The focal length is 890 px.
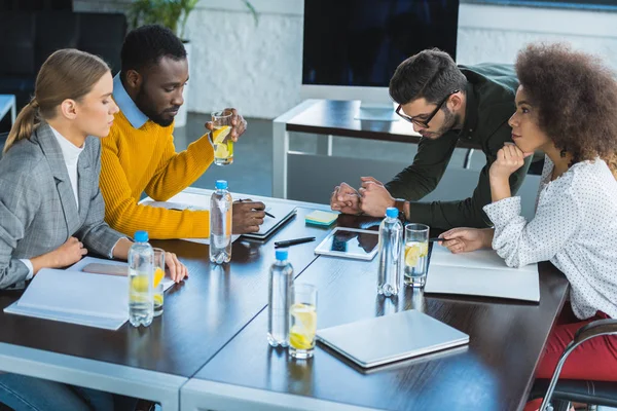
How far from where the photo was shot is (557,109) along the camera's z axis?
6.87 ft

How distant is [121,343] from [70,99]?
648mm

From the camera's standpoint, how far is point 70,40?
6074 millimetres

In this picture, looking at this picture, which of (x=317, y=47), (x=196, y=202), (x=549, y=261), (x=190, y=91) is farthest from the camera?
(x=190, y=91)

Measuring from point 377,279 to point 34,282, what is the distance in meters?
0.74

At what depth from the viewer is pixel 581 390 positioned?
79.7 inches

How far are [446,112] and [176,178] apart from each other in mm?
821

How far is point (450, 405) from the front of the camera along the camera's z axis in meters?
1.47

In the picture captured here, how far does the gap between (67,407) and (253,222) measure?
662 mm

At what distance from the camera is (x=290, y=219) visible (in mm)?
2469

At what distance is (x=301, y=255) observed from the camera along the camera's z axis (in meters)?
2.19

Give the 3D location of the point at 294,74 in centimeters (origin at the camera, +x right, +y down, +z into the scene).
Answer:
(-10, -97, 655)

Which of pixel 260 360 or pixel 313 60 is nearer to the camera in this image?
pixel 260 360

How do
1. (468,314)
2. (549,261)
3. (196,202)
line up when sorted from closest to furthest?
(468,314) < (549,261) < (196,202)

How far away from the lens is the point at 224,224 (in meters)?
2.12

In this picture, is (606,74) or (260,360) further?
(606,74)

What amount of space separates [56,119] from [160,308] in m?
0.54

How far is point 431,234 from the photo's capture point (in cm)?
241

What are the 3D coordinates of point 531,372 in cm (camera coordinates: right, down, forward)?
(40, 30, 161)

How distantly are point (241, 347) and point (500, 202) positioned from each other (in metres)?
0.81

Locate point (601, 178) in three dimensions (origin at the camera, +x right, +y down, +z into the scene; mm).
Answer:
(680, -63, 2064)

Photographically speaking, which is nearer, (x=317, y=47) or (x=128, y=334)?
(x=128, y=334)

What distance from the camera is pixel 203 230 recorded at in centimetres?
225
